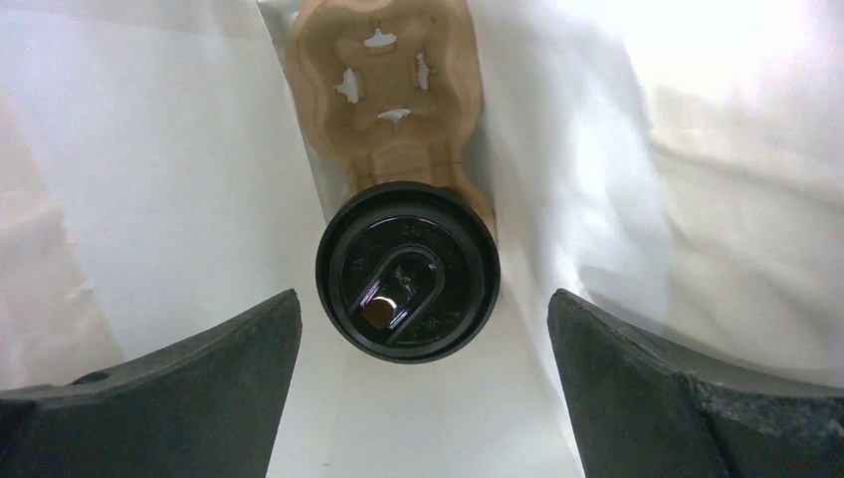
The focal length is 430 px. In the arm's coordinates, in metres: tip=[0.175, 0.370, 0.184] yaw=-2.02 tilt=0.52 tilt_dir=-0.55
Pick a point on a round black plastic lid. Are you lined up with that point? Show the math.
Round black plastic lid: pixel (408, 269)
Going straight down, the gripper lands at: (418, 246)
Error right in the image ≈ -0.005 m
Error up in the image ≈ -0.011 m
Image right, in the arm's axes = (cos(yaw), sin(yaw)) = (cos(-2.02), sin(-2.02)) = (-0.434, -0.901)
Image up, in the arm's axes = (-sin(yaw), cos(yaw)) = (0.901, -0.434)
Move = error right × image right + error up × image up = -0.005 × (-0.434, -0.901) + (-0.011) × (0.901, -0.434) = (-0.008, 0.009) m
Goal = tip + move = (0.175, 0.370) + (-0.008, 0.009) = (0.167, 0.379) m
Length of the move = √((-0.008)² + 0.009²) = 0.012 m
Lined up (within 0.02 m)? 0.012 < 0.02, so yes
